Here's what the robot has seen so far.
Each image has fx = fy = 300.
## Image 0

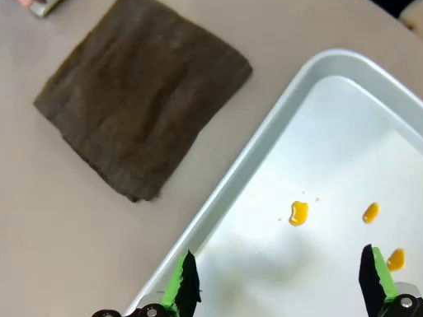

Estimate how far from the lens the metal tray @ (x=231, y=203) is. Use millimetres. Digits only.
241
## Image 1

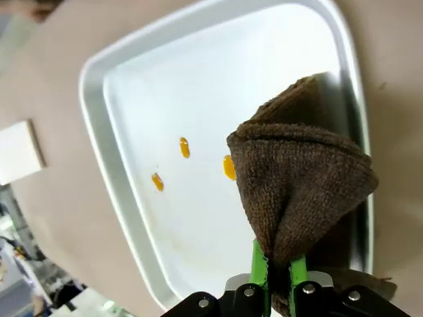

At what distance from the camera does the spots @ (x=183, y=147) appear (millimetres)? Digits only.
286
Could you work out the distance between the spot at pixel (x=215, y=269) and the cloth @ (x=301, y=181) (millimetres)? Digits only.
246
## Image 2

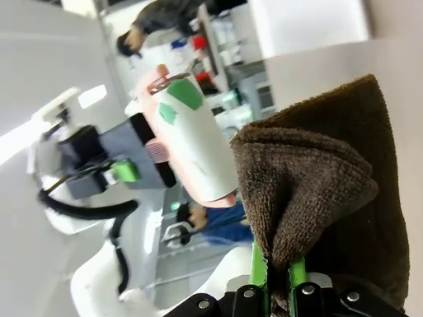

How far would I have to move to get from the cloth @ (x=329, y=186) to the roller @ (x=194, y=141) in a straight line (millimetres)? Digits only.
136
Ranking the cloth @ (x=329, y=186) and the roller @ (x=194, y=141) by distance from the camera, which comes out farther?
roller
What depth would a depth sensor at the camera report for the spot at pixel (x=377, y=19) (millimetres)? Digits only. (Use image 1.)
148
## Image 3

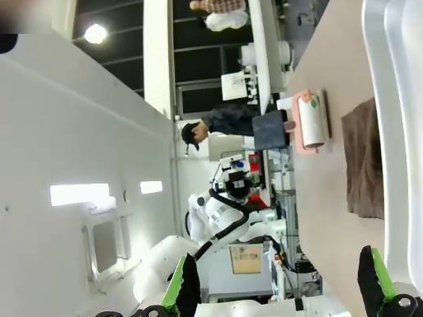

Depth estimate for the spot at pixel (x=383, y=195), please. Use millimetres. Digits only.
327
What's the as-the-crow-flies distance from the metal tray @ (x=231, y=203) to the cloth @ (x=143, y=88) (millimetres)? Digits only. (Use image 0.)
124
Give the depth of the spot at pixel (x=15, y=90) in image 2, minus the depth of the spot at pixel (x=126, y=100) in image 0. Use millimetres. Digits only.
1965
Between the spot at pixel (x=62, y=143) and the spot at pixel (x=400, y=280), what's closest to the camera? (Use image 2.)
spot at pixel (x=400, y=280)
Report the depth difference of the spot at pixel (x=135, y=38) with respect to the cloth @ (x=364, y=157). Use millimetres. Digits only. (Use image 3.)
5463
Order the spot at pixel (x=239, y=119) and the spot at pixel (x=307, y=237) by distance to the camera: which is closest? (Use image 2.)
spot at pixel (x=307, y=237)
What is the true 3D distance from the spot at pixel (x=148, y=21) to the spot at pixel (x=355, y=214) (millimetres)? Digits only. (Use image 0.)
261
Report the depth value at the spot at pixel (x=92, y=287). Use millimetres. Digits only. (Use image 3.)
2548
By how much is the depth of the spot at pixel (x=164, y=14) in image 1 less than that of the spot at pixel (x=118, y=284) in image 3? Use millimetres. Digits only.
2800
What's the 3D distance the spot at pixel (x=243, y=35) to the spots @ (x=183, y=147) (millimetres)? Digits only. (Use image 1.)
123
